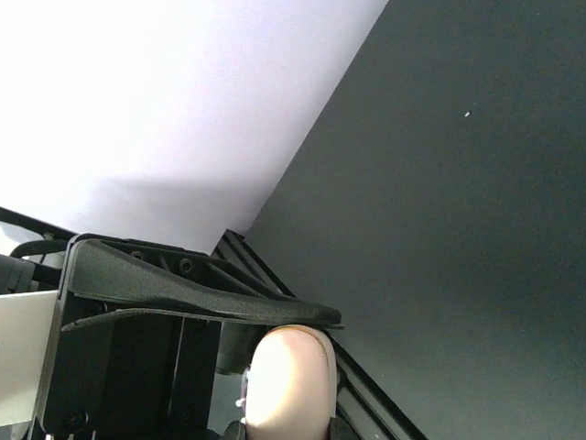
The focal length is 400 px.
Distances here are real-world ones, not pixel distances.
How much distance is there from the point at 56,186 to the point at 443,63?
585 millimetres

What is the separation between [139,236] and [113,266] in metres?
0.58

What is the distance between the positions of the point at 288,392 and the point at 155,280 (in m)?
0.06

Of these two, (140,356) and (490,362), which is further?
(490,362)

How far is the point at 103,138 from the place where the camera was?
59.0 centimetres

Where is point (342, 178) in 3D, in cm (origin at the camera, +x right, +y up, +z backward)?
(7.3, 6.2, -59.2)

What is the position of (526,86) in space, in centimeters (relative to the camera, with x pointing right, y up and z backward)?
(25.0, 14.3, -43.1)

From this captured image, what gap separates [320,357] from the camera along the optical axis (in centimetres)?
10.9

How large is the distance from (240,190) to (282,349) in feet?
2.08

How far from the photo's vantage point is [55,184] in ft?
1.92

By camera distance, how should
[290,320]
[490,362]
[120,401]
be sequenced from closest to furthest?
1. [290,320]
2. [120,401]
3. [490,362]

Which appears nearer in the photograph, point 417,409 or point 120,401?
point 120,401

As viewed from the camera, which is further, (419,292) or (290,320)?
(419,292)

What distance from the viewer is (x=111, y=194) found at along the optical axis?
0.63 meters

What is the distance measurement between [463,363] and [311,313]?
30.4 cm

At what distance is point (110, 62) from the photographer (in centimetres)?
55.4

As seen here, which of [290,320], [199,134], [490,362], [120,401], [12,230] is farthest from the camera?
[199,134]

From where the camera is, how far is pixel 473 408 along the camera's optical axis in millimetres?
347

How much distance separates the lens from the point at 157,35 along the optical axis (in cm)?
56.7

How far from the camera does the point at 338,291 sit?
0.51m

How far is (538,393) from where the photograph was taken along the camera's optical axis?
0.32 m

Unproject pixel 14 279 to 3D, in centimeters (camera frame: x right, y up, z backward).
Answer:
(-14.3, -3.0, -19.7)

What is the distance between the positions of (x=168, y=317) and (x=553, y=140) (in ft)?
1.29
